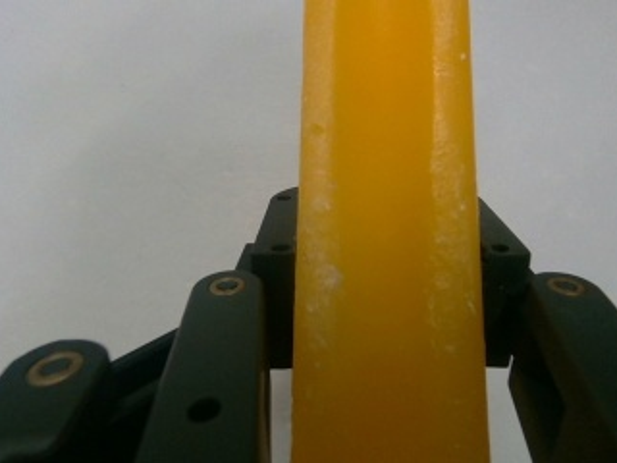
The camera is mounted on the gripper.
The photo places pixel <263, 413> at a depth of 2 in.
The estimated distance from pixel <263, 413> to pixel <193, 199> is 5 in.
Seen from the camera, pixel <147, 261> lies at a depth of 6 in.
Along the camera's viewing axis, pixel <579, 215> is 7 in out.
